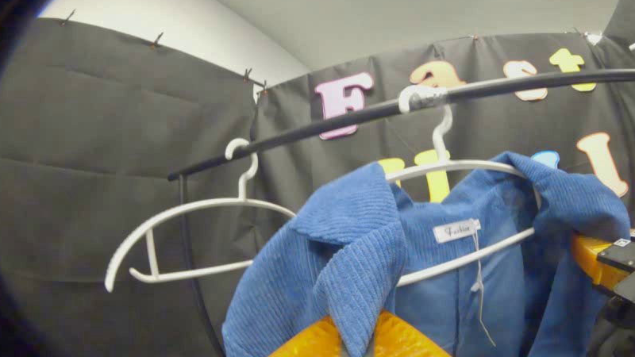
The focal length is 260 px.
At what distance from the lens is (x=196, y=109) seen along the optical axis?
44.49 inches

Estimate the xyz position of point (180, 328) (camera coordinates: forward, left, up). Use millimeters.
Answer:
(683, 542, -622)

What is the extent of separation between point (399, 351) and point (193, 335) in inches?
39.67

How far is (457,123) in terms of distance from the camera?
0.899 meters

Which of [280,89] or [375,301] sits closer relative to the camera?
[375,301]

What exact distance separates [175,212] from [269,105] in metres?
1.263

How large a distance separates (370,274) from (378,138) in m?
0.977

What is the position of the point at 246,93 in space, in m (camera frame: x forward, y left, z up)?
(1.448, 0.453, 0.588)

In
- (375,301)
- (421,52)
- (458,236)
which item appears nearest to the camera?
(375,301)

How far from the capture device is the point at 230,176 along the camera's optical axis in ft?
3.815

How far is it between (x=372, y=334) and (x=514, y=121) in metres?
1.080

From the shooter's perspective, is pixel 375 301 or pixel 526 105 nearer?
pixel 375 301

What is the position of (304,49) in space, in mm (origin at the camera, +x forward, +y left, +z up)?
(2832, 224, 1837)

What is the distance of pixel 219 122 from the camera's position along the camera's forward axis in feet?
4.007

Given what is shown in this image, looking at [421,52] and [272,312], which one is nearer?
[272,312]

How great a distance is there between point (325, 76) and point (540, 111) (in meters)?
1.096

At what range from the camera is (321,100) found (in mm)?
1240

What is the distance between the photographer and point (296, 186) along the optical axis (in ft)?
3.740

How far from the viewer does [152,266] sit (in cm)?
22.7

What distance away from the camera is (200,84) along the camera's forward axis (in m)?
1.188

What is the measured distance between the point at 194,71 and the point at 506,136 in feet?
5.144

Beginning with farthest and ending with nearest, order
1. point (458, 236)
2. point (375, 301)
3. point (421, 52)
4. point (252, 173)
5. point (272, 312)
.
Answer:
1. point (421, 52)
2. point (252, 173)
3. point (458, 236)
4. point (272, 312)
5. point (375, 301)

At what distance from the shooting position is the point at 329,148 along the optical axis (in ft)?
3.704
